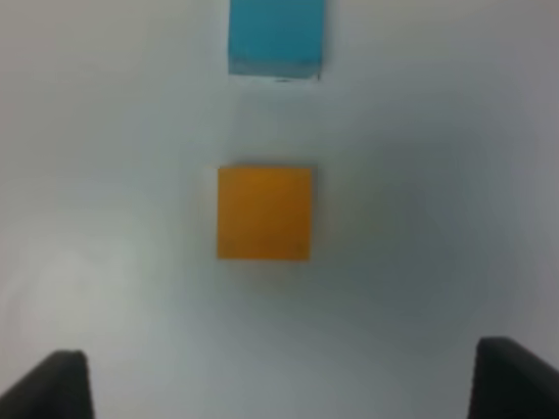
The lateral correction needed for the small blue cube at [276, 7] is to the right.
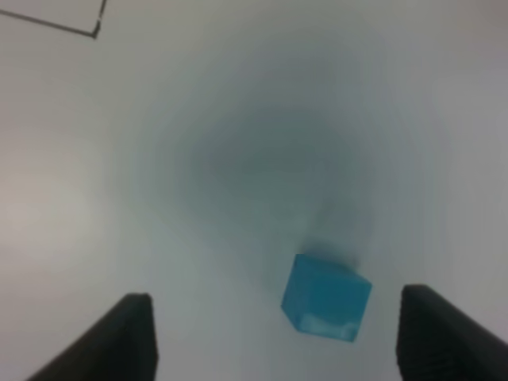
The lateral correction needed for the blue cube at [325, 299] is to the right.
